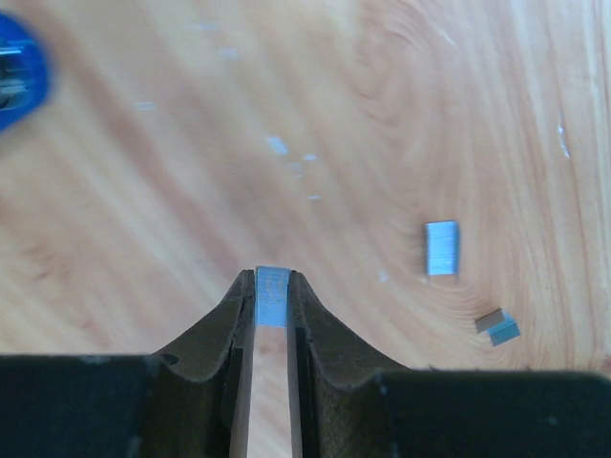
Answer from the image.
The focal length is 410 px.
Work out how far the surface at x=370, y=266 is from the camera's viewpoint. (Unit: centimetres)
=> around 19.3 cm
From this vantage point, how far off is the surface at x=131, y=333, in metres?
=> around 0.239 m
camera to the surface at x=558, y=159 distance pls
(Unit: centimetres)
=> around 15.6 cm
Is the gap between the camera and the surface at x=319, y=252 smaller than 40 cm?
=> yes
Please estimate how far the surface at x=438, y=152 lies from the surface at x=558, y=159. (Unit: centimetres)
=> around 4.3 cm
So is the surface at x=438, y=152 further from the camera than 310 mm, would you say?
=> no
